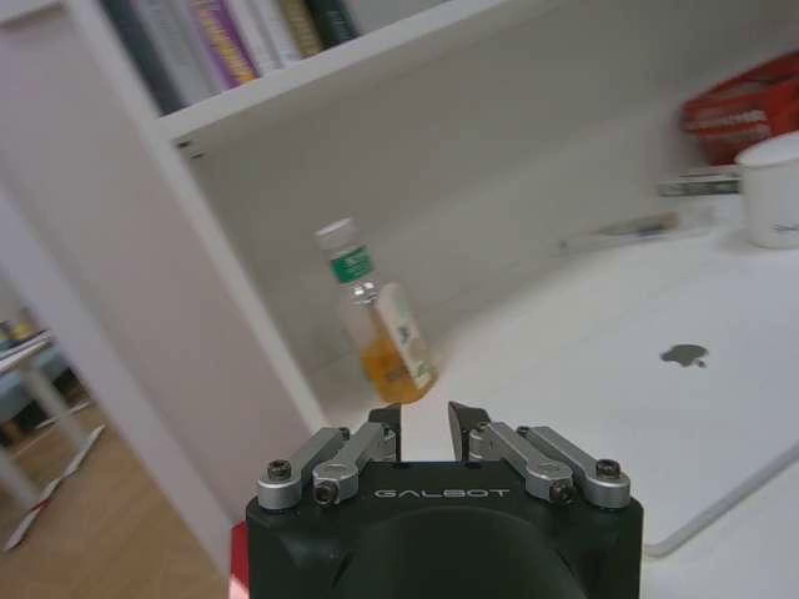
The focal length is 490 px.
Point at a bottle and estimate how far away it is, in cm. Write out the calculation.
Pixel: (376, 315)
Edges: (345, 325), (404, 299)
Apparent size = √((404 − 345)² + (325 − 299)²) = 64 px
Real size ≈ 6.4 cm
Depth = focal length × real size / apparent size = 490 × 6.4 / 64 = 49.0 cm
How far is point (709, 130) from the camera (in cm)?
70.7
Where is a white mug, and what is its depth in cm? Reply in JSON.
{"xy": [772, 190], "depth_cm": 46.9}
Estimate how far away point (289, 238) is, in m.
0.644
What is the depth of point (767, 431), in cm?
28.9
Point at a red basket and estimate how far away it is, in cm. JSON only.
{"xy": [725, 127], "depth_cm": 67.8}
